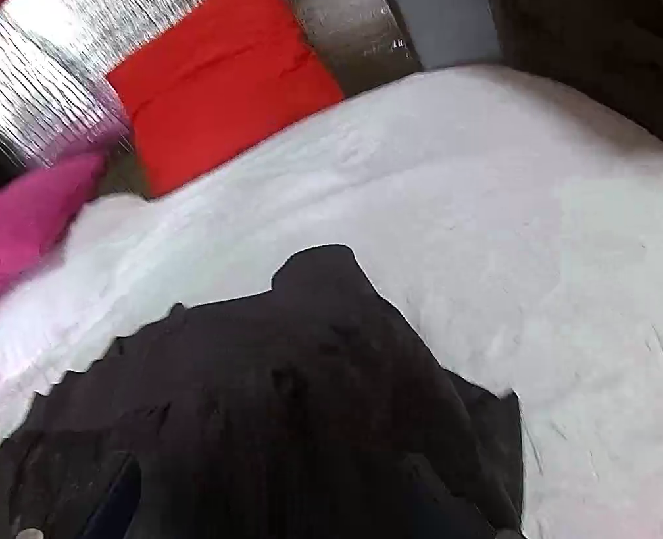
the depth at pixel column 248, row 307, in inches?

12.0 inches, roughly.

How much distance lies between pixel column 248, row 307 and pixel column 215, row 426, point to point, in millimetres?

Around 116 millimetres.

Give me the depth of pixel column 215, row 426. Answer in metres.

Maybe 0.204 metres.

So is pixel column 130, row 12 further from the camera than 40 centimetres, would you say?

Yes.

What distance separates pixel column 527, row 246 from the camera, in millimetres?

Its depth is about 277 millimetres.

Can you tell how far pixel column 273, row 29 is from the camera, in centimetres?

Roughly 68.6 centimetres from the viewpoint.

